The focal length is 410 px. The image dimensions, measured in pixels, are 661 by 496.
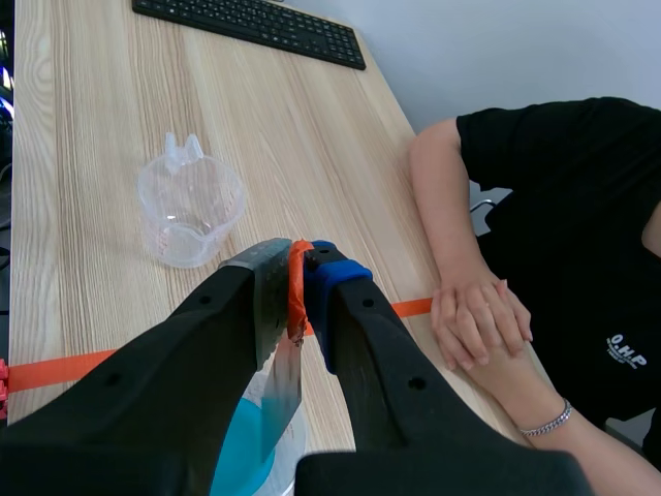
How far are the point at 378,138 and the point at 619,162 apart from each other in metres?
0.35

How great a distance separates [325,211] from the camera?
54.6 cm

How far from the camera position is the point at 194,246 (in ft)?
1.21

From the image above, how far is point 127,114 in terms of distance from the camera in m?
0.49

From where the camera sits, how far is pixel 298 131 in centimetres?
61.0

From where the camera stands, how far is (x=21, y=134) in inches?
16.20

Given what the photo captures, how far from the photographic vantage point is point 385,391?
0.07 metres

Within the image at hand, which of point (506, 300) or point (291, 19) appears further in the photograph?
point (291, 19)

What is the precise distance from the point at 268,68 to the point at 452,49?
39.3 centimetres

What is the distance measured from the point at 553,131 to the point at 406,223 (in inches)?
9.54

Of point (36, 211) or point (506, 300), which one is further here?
point (506, 300)

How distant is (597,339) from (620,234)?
0.494 feet

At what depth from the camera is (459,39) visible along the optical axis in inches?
31.25

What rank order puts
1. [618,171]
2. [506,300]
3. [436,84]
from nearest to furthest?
[506,300] < [618,171] < [436,84]

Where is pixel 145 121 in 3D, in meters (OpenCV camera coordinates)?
(-0.235, -0.152, 0.492)

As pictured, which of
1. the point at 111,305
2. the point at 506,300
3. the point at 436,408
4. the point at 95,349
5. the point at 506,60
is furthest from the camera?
the point at 506,60

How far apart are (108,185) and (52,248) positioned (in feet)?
0.30

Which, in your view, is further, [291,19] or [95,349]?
[291,19]

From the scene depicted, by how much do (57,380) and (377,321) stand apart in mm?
338

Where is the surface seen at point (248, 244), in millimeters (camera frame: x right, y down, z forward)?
(-101, -1, 463)

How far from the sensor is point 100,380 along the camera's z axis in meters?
0.06

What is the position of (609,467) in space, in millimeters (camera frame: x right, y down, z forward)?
(306, 249, 447)

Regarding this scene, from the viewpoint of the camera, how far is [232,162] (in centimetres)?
51.8
